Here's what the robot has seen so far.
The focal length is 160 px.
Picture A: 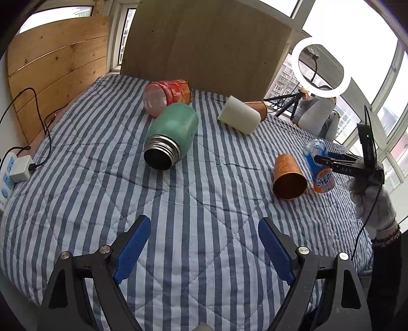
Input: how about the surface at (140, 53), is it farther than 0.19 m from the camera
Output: Yes
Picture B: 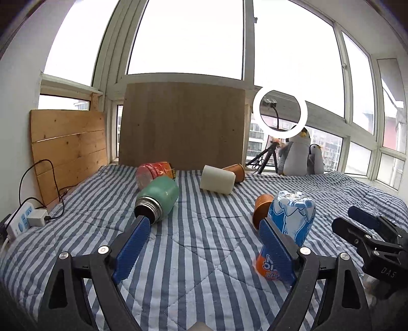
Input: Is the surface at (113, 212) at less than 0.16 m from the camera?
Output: No
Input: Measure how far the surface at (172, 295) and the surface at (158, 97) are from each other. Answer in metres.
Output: Approximately 0.688 m.
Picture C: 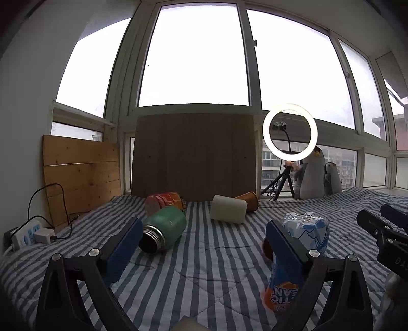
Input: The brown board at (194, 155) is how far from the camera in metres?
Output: 0.663 m or so.
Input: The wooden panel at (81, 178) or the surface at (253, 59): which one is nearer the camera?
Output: The wooden panel at (81, 178) sits closer.
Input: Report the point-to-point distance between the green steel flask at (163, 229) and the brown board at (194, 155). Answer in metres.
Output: I'd say 0.431 m.
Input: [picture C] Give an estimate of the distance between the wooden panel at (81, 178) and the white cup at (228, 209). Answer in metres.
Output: Around 0.517 m, point to point.
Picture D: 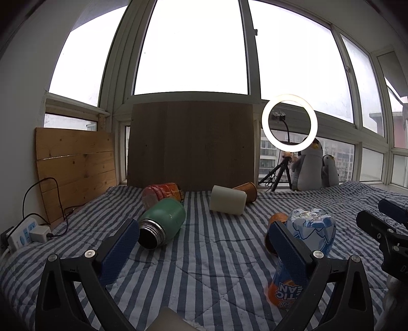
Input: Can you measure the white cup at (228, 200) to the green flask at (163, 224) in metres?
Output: Best guess: 0.208 m.
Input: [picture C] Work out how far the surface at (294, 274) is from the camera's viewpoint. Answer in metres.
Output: Maybe 0.062 m.
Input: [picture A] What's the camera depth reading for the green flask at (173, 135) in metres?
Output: Somewhere near 0.219 m.
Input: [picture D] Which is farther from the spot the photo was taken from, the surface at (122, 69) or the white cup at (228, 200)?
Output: The surface at (122, 69) is further away.
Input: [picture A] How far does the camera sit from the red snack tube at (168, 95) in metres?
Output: I'd estimate 0.285 m.
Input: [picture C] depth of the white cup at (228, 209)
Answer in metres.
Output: Looks like 0.423 m.
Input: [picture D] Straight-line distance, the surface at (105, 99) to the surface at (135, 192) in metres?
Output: ~0.501 m
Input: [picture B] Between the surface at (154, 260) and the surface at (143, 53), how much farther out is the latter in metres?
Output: Roughly 0.375 m.
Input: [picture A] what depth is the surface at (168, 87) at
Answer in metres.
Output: Depth: 0.285 m.
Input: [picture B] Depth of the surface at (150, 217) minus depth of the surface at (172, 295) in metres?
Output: My estimate is 0.123 m.
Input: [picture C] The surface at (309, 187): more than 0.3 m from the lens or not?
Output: Yes
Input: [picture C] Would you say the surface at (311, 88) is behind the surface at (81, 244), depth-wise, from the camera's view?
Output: Yes
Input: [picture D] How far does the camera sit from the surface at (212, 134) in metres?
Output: Approximately 0.641 m.
